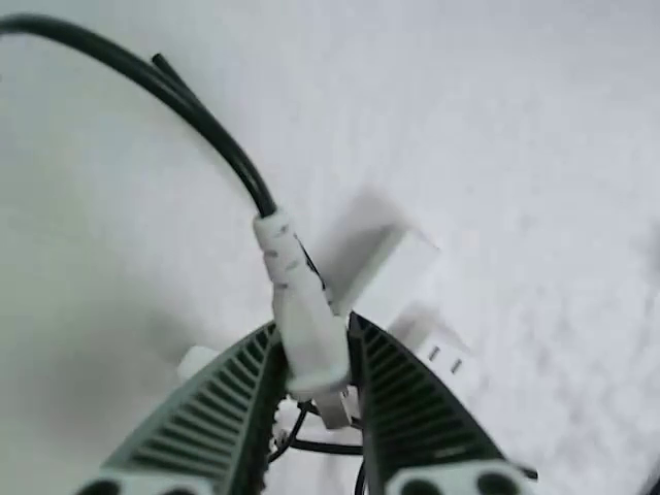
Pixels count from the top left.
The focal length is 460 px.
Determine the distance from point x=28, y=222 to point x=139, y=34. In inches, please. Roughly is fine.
Close to 4 in.
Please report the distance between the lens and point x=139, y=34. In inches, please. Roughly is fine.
That's 8 in.
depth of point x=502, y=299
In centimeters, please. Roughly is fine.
Maybe 22 cm.
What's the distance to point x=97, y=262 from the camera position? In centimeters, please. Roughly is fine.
Estimated at 22 cm.
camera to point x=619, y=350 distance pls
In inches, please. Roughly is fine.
Estimated at 9 in.
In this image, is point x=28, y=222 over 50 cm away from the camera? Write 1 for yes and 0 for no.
0
